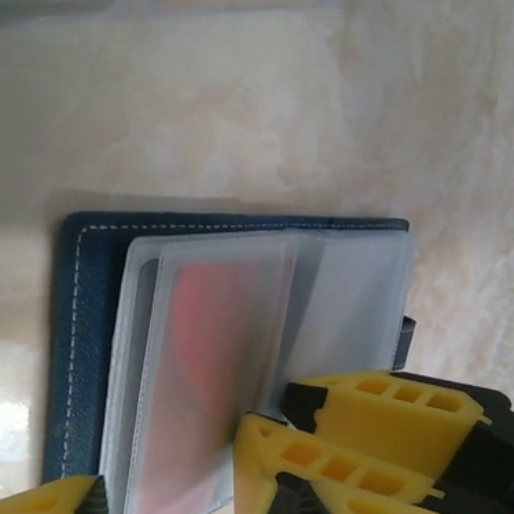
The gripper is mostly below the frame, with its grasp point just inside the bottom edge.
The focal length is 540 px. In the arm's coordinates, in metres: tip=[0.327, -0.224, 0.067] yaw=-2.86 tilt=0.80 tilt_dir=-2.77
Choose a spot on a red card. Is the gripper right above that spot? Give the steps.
Red card: at (216, 330)
Spot straight below the gripper: (55, 400)
Gap right in the image ≈ 0.046 m
Gap up in the image ≈ 0.004 m
Image right, in the arm's axes = (cos(yaw), sin(yaw)) = (cos(-2.86), sin(-2.86)) = (-0.961, -0.278)
Image up, in the arm's axes = (-sin(yaw), cos(yaw)) = (0.278, -0.961)
Move = gap right · image right + gap up · image up = 0.046 · (-0.961, -0.278) + 0.004 · (0.278, -0.961) = (-0.043, -0.017) m
Target = tip + move = (0.327, -0.224) + (-0.043, -0.017) = (0.284, -0.241) m
Length of the move = √((-0.043)² + (-0.017)²) = 0.046 m
Lined up (within 0.02 m)? 0.046 ≥ 0.02, so no
